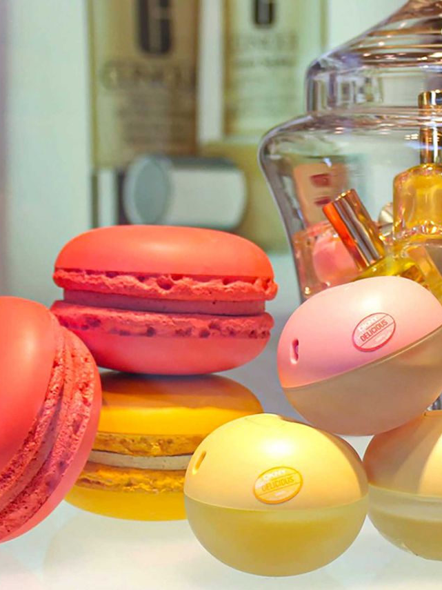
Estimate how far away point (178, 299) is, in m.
0.46
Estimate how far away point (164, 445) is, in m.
0.46
